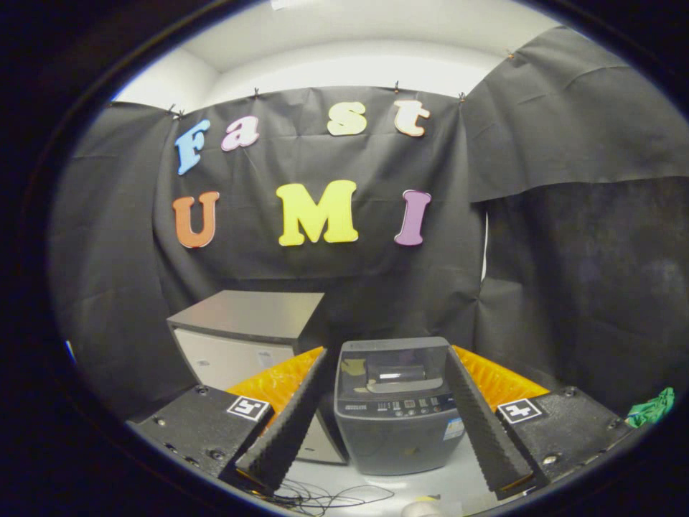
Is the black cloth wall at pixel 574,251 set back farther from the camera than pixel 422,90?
nope
